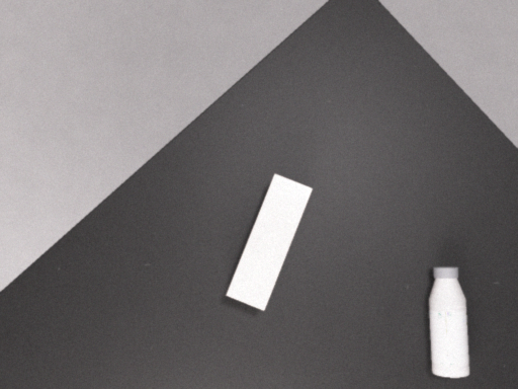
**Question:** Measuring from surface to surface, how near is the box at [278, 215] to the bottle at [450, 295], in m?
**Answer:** approximately 0.18m

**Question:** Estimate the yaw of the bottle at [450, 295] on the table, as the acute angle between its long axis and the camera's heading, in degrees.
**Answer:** approximately 1 degree

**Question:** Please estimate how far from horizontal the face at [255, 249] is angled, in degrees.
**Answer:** approximately 0 degrees

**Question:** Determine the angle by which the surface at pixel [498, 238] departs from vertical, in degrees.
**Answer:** approximately 90 degrees

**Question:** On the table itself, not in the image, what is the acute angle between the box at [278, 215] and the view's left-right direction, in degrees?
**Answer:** approximately 68 degrees

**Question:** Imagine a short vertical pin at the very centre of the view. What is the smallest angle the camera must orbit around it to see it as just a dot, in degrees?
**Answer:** approximately 4 degrees

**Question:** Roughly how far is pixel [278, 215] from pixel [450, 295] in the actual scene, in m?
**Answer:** approximately 0.24m

